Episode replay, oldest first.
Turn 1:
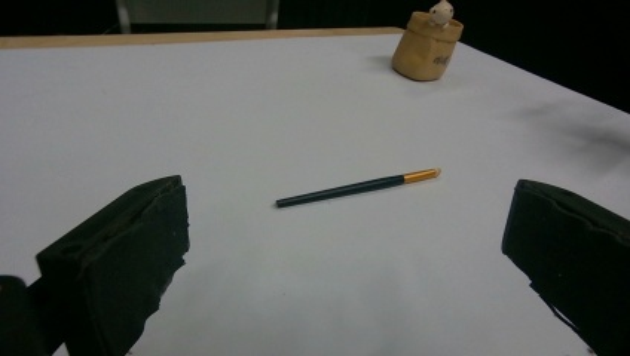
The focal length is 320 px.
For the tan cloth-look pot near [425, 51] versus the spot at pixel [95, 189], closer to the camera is the spot at pixel [95, 189].
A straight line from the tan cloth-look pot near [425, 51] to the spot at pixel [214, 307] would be 417 millimeters long.
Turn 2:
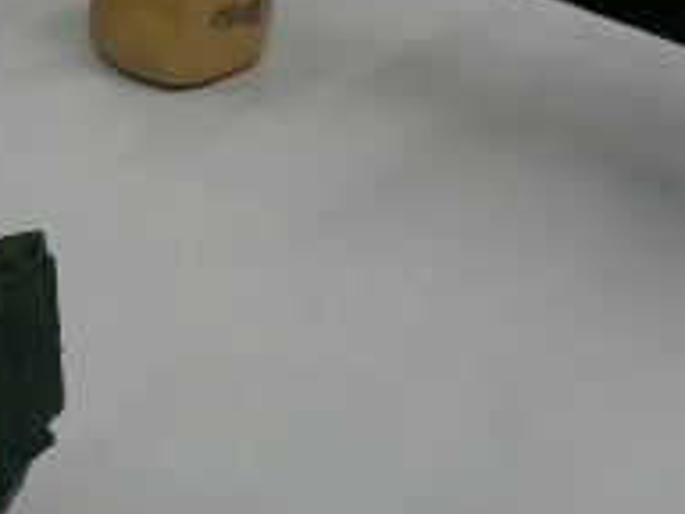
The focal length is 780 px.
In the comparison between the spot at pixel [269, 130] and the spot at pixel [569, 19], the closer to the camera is the spot at pixel [269, 130].
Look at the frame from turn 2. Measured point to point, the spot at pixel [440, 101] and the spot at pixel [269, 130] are 96 millimeters apart.
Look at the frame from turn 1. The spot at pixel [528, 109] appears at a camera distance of 457 millimeters.
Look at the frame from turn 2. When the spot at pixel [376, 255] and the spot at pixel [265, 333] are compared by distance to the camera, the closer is the spot at pixel [265, 333].
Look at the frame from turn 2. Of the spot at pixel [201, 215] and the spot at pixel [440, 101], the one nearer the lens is the spot at pixel [201, 215].
